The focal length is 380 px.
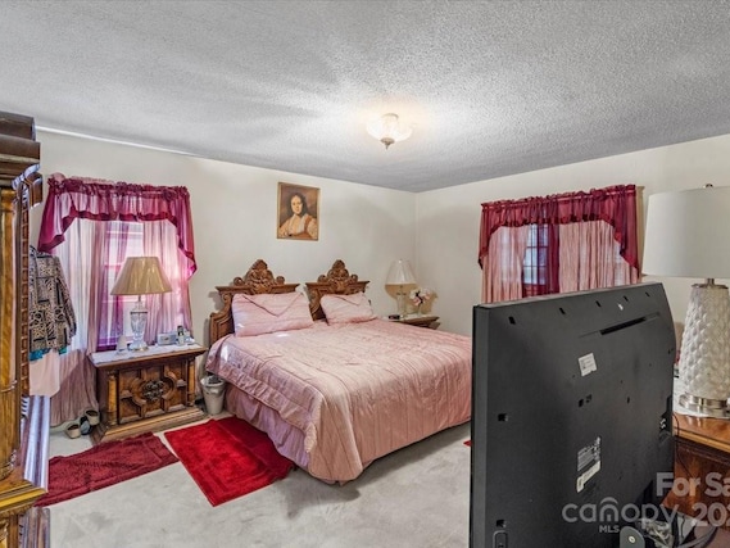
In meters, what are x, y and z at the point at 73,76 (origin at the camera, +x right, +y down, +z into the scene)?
(-1.54, -1.05, 2.07)

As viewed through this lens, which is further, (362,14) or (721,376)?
(362,14)

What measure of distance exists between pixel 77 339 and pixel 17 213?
8.75ft

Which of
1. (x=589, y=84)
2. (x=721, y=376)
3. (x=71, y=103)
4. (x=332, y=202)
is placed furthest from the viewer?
(x=332, y=202)

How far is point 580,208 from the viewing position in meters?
3.51

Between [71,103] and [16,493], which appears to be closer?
[16,493]

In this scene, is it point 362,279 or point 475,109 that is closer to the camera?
point 475,109

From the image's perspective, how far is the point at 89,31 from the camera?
5.49 feet

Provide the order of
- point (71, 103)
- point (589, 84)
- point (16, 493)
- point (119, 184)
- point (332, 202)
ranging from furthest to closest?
point (332, 202), point (119, 184), point (71, 103), point (589, 84), point (16, 493)

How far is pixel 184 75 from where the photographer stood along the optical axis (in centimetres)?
202

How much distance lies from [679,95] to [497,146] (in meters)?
1.24

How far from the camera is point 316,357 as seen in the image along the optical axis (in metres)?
2.88

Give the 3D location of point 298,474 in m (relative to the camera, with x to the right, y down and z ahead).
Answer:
(-0.43, 1.30, 2.48)

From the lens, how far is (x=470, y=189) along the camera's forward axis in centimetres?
464

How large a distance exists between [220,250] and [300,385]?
199cm

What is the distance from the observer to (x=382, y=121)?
2.45m

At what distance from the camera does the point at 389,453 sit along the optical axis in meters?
2.62

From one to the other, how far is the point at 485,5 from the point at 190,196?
3046mm

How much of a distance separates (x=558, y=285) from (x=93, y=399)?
4.29m

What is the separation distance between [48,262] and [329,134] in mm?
2198

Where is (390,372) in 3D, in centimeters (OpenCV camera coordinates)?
(18, 67, 255)

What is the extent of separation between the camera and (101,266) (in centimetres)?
317

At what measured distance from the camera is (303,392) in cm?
234
